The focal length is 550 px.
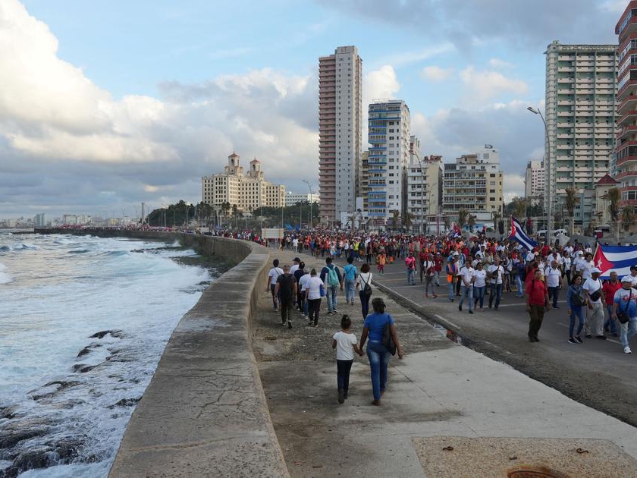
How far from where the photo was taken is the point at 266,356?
10.3 m

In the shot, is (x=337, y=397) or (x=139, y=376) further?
(x=139, y=376)

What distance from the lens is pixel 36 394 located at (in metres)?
9.13

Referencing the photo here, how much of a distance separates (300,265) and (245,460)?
33.7ft

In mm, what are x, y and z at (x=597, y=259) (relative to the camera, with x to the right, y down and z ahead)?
(7513, 566, 15299)

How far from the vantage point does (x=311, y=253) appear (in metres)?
49.2

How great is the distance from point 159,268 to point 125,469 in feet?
121

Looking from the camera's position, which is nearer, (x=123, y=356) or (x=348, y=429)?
(x=348, y=429)

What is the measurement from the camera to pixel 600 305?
1187 centimetres

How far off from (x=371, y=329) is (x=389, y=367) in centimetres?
226

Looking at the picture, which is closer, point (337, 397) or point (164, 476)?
point (164, 476)

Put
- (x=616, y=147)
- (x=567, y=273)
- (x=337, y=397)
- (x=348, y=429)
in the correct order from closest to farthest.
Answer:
(x=348, y=429), (x=337, y=397), (x=567, y=273), (x=616, y=147)

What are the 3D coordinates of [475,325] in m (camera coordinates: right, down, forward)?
(3.83, 2.13, 13.77)

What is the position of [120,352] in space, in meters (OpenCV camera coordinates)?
(-4.39, 2.52, 12.12)

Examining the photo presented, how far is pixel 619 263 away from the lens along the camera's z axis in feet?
49.3

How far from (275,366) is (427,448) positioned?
164 inches

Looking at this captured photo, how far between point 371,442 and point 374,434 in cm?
26

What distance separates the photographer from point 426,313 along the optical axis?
1561 cm

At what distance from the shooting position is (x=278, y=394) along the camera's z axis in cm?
787

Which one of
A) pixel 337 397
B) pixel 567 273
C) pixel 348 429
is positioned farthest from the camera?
pixel 567 273

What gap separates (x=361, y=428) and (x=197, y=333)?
14.5ft

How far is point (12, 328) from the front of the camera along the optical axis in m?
15.9

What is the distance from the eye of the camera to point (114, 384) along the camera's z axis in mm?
9534
